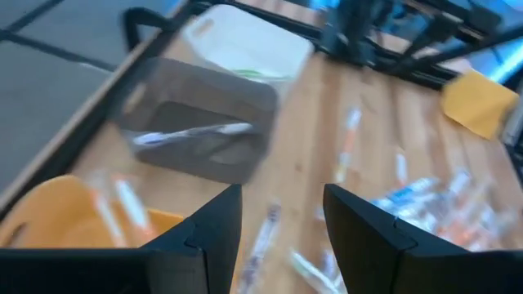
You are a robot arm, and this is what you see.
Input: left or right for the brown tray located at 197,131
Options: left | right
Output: left
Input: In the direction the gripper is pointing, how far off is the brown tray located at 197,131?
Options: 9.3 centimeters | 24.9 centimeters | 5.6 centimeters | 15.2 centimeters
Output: 24.9 centimeters
